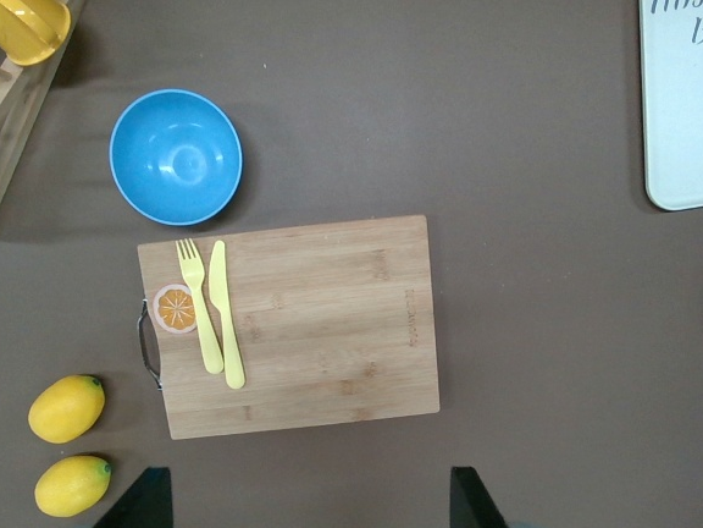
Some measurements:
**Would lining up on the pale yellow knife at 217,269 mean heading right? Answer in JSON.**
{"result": false}

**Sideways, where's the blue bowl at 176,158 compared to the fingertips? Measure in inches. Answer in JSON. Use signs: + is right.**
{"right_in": -6.8}

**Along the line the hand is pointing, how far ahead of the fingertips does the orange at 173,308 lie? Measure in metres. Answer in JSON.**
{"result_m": 0.379}

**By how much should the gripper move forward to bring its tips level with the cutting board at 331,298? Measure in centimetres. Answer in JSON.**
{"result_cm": 38.7}

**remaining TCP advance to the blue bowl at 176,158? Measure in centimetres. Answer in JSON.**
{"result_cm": 37.2}

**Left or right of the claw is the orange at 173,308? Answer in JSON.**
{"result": "left"}

